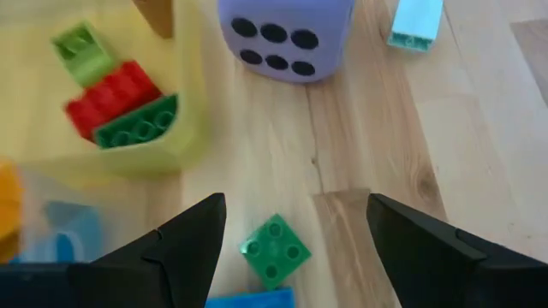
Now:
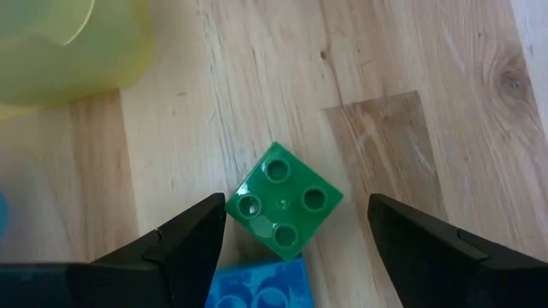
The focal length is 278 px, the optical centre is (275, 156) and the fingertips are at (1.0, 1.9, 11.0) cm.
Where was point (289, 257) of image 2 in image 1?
[271, 287]
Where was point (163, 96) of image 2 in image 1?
[211, 179]
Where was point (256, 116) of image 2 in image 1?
[268, 196]
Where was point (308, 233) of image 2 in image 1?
[286, 273]
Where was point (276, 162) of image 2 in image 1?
[275, 224]
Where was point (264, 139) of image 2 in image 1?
[271, 211]
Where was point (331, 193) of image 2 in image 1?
[303, 251]
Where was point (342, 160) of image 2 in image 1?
[321, 228]
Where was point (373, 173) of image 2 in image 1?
[341, 238]
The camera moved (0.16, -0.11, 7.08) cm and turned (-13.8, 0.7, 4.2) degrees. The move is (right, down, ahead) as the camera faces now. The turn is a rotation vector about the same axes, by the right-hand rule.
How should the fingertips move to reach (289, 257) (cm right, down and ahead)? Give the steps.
In image 1: (271, 287)
Lens distortion: small
Corrected for the turn = (271, 287) rotated by (13.8, -0.7, -4.2) degrees = (275, 212)
Shift in y = 212 − 257 = -45 px
Pixels from centre = 212 − 156 = 56 px
Depth = (focal length × move down − pixels from centre × move ahead) ÷ shift = (278 × (-0.11) − 56 × 7.08) ÷ (-45) = (-30.58 − 396.48) ÷ (-45) = -427.06 ÷ (-45) = 9.5 cm
Right of the camera = (x − centre x) × depth ÷ focal length = (289 − 275) × 9.5 ÷ 278 = 0.5 cm
Down from the camera = (y − centre y) × depth ÷ focal length = (257 − 156) × 9.5 ÷ 278 = 3.5 cm
From the fingertips = (right, down, depth) − fingertips = (0.5, 3.5, 9.5) − (1.0, 1.9, 11.0) = (-0.5, 1.6, -1.5) cm
Between the fingers? yes
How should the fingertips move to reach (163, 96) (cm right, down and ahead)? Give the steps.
In image 1: (211, 179)
Lens distortion: small
Corrected for the turn = (211, 179) rotated by (13.8, -0.7, -4.2) degrees = (206, 116)
Shift in x = 206 − 163 = 43 px
Pixels from centre = 206 − 275 = -69 px
Depth = (focal length × move right − pixels from centre × move ahead) ÷ shift = (278 × 0.16 − (-69) × 7.08) ÷ 43 = (44.48 − (-488.52)) ÷ 43 = 533 ÷ 43 = 12.4 cm
Right of the camera = (x − centre x) × depth ÷ focal length = (163 − 275) × 12.4 ÷ 278 = -5.0 cm
Down from the camera = (y − centre y) × depth ÷ focal length = (96 − 156) × 12.4 ÷ 278 = -2.7 cm
From the fingertips = (right, down, depth) − fingertips = (-5.0, -2.7, 12.4) − (1.0, 1.9, 11.0) = (-6.0, -4.6, 1.4) cm
Between the fingers? no
